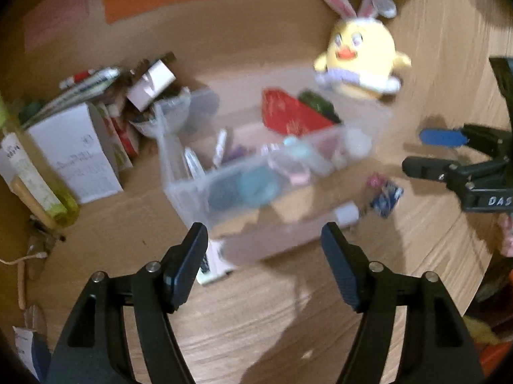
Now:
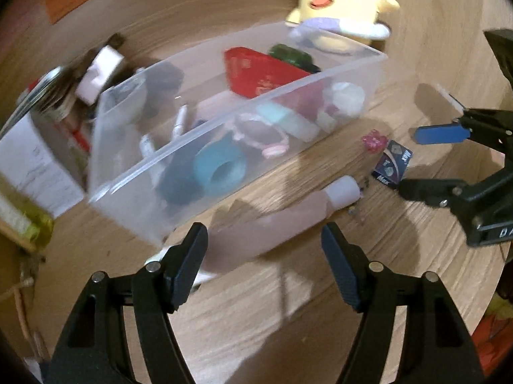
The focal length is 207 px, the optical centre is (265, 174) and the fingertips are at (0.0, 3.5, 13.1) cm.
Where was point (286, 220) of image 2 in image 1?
[301, 230]
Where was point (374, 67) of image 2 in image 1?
[381, 122]
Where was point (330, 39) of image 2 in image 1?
[349, 89]
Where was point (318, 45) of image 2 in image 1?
[339, 92]
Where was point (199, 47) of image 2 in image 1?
[239, 79]
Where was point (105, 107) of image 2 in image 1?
[160, 118]
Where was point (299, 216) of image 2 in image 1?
[315, 227]
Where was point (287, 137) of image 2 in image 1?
[308, 169]
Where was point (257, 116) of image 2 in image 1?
[287, 152]
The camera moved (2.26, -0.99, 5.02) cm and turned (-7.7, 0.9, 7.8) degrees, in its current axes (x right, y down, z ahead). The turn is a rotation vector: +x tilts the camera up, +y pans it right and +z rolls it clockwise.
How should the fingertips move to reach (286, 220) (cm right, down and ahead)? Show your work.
Match in image 1: (301, 230)
Lens distortion: small
With the camera's turn undone = (301, 230) rotated by (7.7, -0.9, -7.8) degrees = (302, 196)
Shift in y = 196 − 220 = -24 px
Pixels from centre = 196 − 174 = 22 px
Depth = (focal length × move down − pixels from centre × move ahead) / shift = (207 × (-0.99) − 22 × 5.02) / (-24) = (-204.93 − 110.44) / (-24) = -315.37 / (-24) = 13.1 cm
Right of the camera = (x − centre x) × depth / focal length = (286 − 265) × 13.1 / 207 = 1.3 cm
Down from the camera = (y − centre y) × depth / focal length = (220 − 174) × 13.1 / 207 = 2.9 cm
Offset = (right, down, depth) − fingertips = (1.3, 2.9, 13.1) − (0.0, 3.5, 13.1) = (1.3, -0.6, 0.0) cm
Would the fingertips close on that exact spot? yes
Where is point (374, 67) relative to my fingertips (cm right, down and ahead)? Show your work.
Match in image 1: (381, 122)
Lens distortion: too large to triangulate
Depth by eye ≈ 15.2 cm
Right of the camera ≈ 10.0 cm
Down from the camera ≈ -9.8 cm
Offset = (right, down, depth) − fingertips = (10.0, -9.8, 15.2) − (0.0, 3.5, 13.1) = (10.0, -13.3, 2.1) cm
Would the fingertips close on that exact spot? no
